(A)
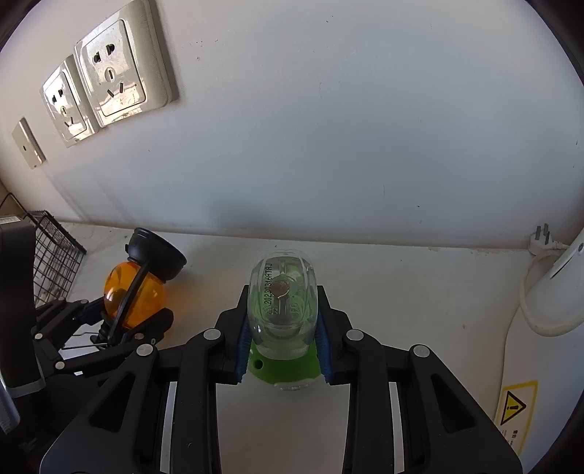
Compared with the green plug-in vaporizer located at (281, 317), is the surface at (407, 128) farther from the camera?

Yes.

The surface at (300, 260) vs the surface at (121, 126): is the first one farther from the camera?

No.

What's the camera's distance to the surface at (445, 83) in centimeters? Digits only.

7.7

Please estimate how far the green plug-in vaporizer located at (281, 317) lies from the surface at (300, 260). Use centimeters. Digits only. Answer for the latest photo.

2.5

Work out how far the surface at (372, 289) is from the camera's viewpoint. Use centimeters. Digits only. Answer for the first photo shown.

16.5

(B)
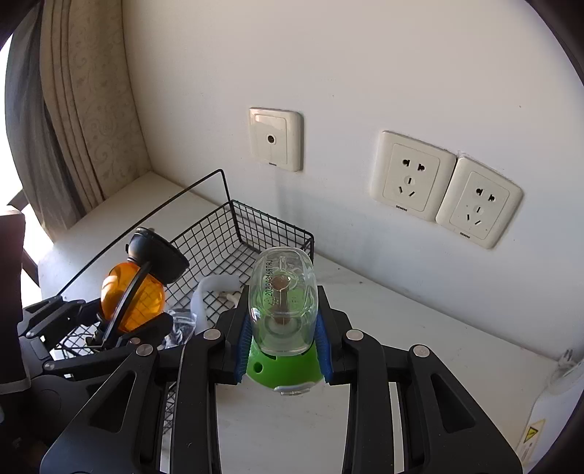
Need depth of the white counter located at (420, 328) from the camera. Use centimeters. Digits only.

25.6

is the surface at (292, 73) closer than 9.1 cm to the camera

No.

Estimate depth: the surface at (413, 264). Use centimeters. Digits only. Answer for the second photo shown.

26.8

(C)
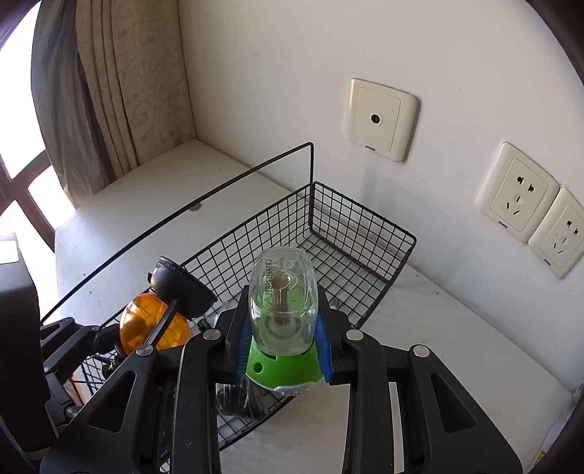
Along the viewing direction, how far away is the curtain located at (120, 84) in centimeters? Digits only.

33.6

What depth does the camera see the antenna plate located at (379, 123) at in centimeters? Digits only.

21.4

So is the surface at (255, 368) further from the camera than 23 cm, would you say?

No.

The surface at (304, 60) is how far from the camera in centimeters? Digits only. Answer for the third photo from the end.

9.0

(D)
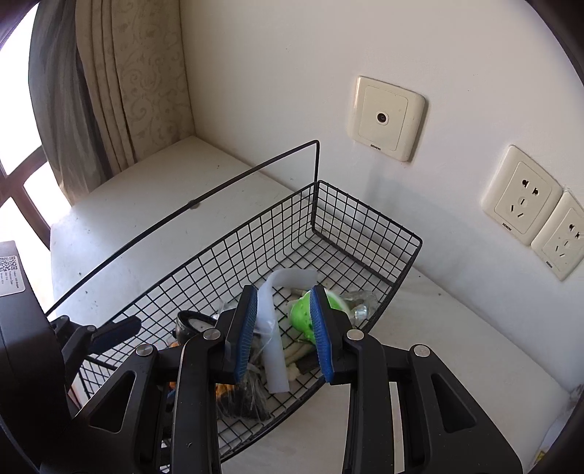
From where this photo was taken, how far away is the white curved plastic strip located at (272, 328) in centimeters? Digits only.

20.4

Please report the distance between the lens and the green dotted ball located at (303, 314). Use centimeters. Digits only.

20.4

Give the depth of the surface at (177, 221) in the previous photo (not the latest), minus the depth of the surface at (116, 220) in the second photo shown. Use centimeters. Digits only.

-9.2

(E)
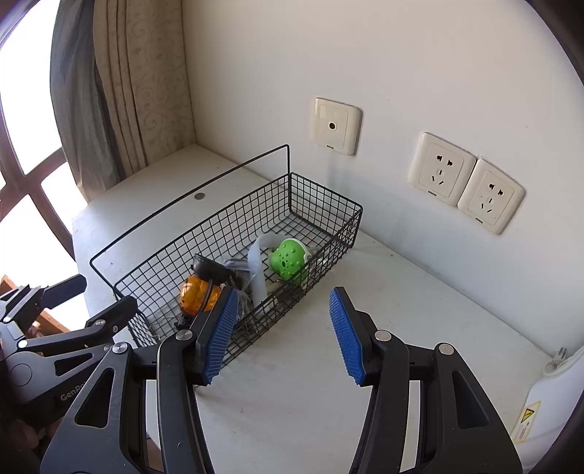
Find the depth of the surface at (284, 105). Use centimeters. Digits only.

37.6

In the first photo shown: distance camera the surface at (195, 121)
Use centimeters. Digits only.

12.9

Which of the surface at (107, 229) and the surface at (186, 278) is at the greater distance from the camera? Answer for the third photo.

surface at (107, 229)

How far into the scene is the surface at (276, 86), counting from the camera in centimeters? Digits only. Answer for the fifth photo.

36.0

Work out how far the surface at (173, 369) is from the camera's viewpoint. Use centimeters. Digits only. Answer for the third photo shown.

6.3

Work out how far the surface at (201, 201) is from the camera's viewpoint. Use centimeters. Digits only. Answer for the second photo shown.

49.3

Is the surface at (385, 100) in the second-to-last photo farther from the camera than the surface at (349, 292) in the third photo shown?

No.

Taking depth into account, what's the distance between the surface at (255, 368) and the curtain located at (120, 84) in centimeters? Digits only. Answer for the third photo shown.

61.1

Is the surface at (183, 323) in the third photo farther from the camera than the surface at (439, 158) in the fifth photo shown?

No.

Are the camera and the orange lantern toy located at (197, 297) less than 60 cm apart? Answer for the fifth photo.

Yes.

